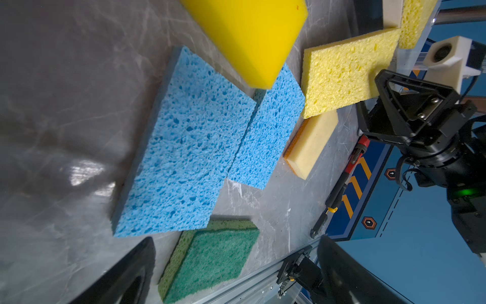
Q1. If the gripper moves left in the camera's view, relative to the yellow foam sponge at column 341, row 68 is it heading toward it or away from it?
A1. away from it

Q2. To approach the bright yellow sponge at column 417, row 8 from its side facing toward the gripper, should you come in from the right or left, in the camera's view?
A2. left

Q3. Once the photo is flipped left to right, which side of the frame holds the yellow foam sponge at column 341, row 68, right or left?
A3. left

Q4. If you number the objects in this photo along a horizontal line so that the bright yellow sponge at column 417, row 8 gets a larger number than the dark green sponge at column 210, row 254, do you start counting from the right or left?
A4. left

